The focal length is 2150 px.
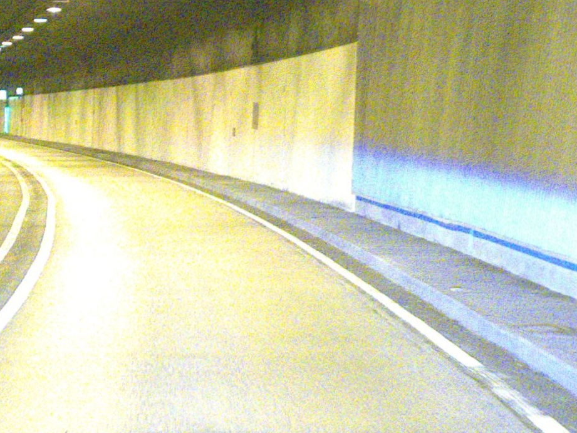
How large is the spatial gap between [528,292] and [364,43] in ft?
54.9

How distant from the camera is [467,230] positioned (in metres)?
24.2

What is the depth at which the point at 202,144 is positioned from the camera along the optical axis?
207ft

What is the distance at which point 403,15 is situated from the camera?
29.5m

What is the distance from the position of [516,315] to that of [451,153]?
31.4ft

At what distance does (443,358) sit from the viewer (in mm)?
13946

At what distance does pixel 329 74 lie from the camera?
128 ft

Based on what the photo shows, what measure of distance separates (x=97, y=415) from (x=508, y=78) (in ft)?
36.6

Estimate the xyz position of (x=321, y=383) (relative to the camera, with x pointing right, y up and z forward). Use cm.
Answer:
(19, -96, 1246)

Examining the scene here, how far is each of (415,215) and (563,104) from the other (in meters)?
9.82

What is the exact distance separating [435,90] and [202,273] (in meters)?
6.29

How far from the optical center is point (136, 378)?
496 inches

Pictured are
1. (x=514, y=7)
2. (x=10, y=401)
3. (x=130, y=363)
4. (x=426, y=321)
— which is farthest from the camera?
(x=514, y=7)

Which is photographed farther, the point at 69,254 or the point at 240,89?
the point at 240,89

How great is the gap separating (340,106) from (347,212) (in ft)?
18.9

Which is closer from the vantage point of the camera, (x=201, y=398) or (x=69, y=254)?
(x=201, y=398)

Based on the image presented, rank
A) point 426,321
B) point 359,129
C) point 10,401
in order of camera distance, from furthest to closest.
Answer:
point 359,129 → point 426,321 → point 10,401

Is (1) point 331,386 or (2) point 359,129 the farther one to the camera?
(2) point 359,129

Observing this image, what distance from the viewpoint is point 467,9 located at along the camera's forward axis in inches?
946

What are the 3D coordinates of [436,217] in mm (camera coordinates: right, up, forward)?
(1821, -14, 26491)

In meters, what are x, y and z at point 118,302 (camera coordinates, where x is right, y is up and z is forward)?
(-1.42, -0.71, 17.93)

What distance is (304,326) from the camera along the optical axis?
1605 centimetres

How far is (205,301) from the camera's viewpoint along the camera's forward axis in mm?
18030
